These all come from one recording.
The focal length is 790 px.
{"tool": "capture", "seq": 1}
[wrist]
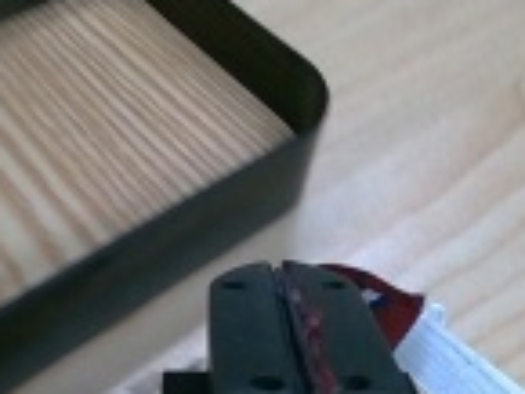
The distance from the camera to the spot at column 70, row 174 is 193 millimetres.
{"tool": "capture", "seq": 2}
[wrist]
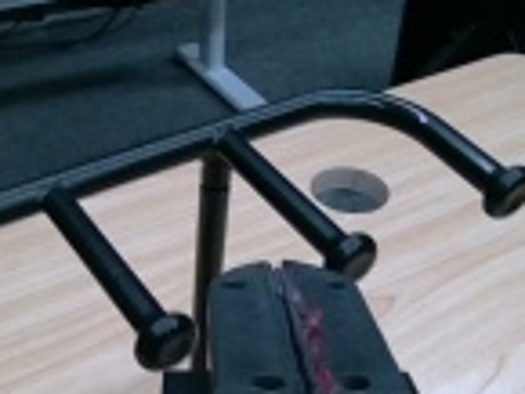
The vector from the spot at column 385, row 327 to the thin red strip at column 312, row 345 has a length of 325 millimetres.
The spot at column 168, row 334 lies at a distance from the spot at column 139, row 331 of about 7 millimetres.
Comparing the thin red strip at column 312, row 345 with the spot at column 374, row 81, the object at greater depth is the spot at column 374, row 81.
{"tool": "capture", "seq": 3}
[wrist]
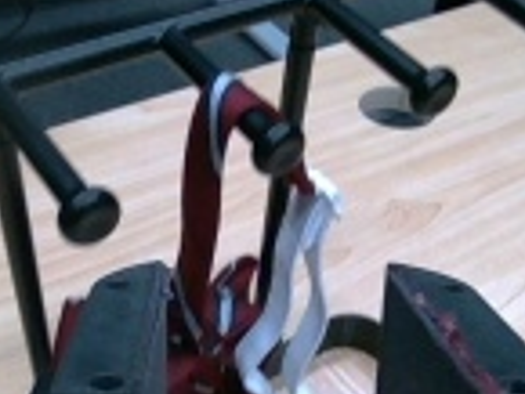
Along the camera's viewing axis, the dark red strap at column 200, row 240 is 207 millimetres out.
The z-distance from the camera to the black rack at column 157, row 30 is 191 millimetres.
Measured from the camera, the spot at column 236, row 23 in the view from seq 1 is 211 millimetres away.
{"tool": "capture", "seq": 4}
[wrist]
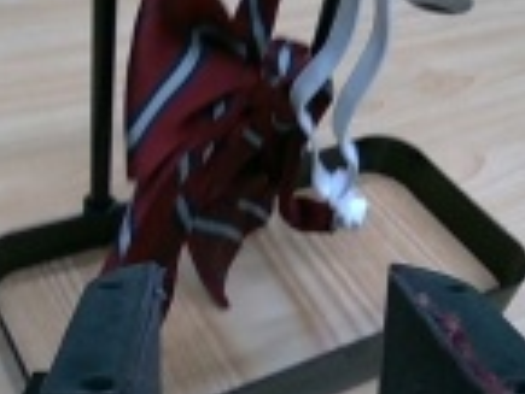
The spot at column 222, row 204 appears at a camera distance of 275 millimetres.
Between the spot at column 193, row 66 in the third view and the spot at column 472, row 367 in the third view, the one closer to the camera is the spot at column 472, row 367 in the third view.
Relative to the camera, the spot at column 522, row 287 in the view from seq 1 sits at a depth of 197 millimetres.
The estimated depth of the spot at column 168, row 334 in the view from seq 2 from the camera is 127 millimetres.
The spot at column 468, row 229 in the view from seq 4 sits 343 millimetres from the camera.
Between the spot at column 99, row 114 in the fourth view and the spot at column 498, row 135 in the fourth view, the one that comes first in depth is the spot at column 99, row 114 in the fourth view.
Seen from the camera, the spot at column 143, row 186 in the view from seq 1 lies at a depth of 194 millimetres.
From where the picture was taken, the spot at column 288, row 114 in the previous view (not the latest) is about 238 millimetres away.
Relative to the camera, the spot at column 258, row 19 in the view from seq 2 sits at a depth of 2197 millimetres.
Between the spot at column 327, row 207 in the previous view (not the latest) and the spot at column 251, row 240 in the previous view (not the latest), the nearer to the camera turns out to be the spot at column 327, row 207 in the previous view (not the latest).
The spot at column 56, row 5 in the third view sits 1934 millimetres from the camera.
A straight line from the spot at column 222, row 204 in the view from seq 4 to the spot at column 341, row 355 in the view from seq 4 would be 67 millimetres long.
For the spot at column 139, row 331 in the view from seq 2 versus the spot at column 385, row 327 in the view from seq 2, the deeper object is the spot at column 385, row 327 in the view from seq 2.
